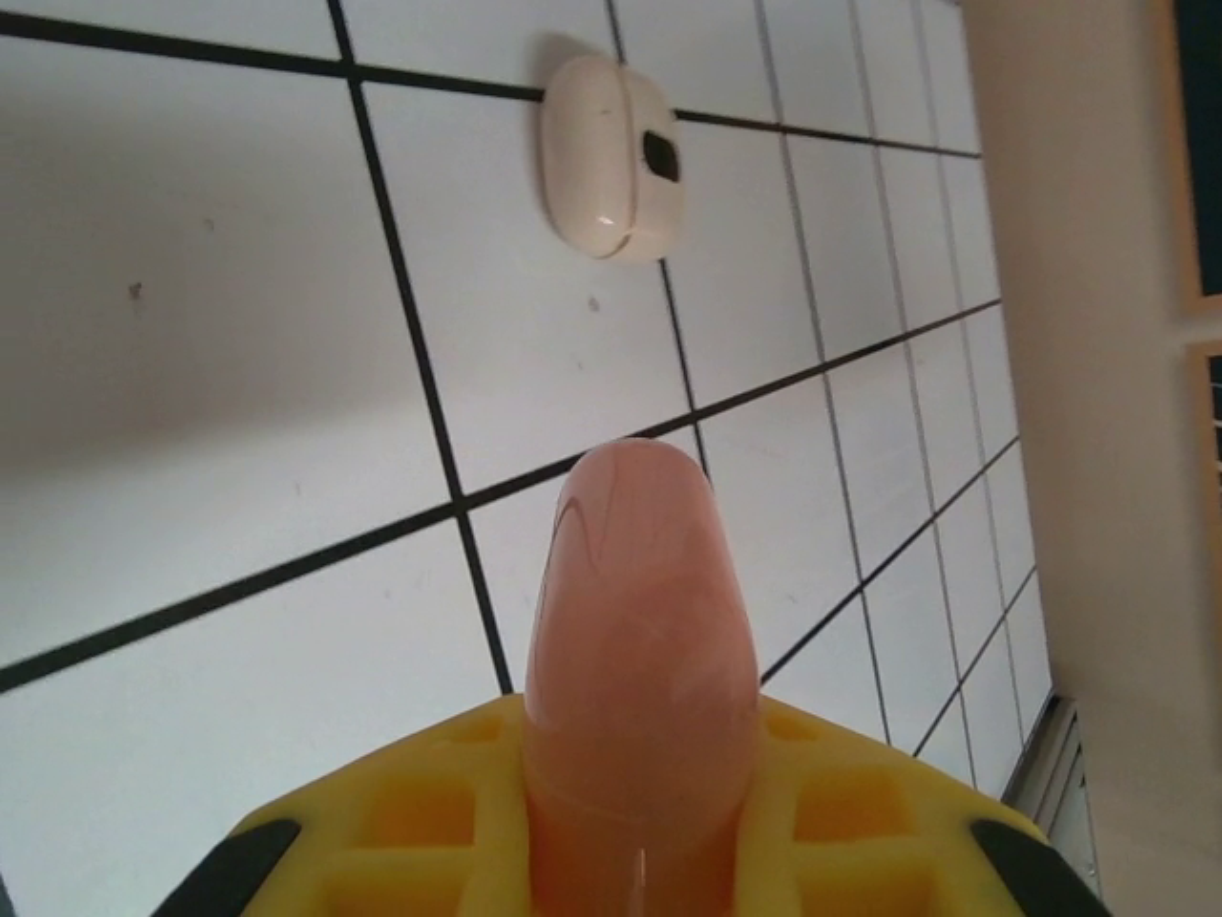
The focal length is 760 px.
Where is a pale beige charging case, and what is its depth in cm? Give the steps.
Position in the image: (613, 182)
Endpoints: (605, 58), (617, 259)
Size in the image = √((617 - 605)² + (259 - 58)²) = 201 px
Real size ≈ 5.2 cm
Distance = focal length · real size / size in the image = 760 · 5.2 / 201 = 19.7 cm
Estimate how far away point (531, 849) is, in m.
0.063
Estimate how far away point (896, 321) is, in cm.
38.8
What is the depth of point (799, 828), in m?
0.063
